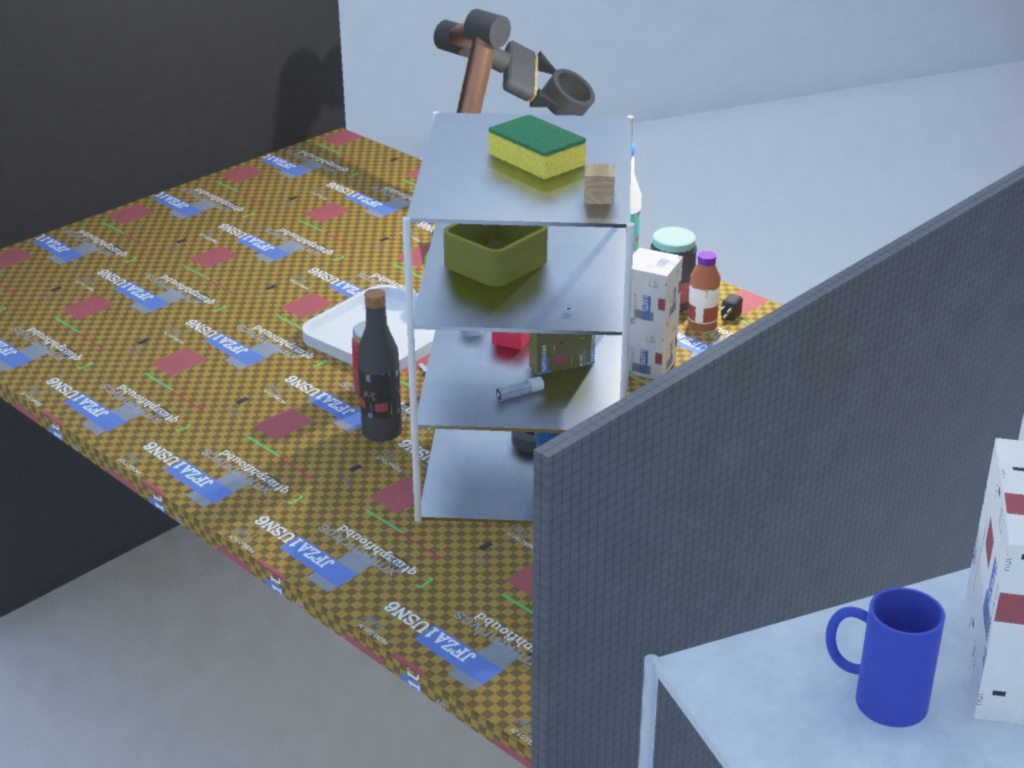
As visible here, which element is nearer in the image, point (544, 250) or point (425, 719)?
point (544, 250)

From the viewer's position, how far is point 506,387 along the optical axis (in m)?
2.077

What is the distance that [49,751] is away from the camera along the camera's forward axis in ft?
9.235

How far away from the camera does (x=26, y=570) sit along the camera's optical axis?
10.301 ft

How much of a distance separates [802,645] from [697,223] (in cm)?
329.1

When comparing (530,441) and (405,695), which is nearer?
(530,441)

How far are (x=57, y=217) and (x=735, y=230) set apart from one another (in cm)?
235.2

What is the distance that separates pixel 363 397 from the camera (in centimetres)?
225.0

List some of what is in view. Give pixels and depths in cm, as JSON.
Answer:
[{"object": "sponge", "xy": [537, 146], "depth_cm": 197.1}, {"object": "box", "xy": [560, 351], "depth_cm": 213.4}]

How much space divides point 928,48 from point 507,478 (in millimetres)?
4123

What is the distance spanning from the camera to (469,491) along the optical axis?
216.0 centimetres

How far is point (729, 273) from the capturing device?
443.1 cm

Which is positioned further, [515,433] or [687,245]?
[687,245]

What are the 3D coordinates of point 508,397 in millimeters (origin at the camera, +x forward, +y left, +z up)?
(2078, 5, -18)

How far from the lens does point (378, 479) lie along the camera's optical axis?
7.202 feet

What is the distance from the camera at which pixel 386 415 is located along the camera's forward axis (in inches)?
88.84

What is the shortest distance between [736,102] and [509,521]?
3.720 metres

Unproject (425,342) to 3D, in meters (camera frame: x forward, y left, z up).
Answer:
(2.488, 0.139, 0.067)
